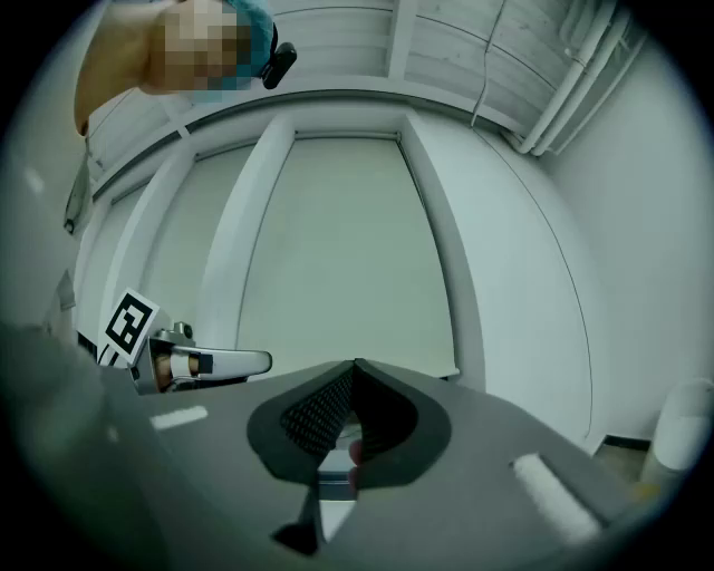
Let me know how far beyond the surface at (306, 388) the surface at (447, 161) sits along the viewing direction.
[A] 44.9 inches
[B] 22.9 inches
B
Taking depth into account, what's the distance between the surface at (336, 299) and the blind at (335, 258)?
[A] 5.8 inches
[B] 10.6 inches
A
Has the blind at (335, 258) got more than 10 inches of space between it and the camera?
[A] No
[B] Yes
B
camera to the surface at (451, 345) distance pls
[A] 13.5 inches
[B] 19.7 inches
B
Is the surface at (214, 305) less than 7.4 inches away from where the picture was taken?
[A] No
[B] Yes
A
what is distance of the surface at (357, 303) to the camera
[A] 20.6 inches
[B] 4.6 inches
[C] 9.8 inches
A
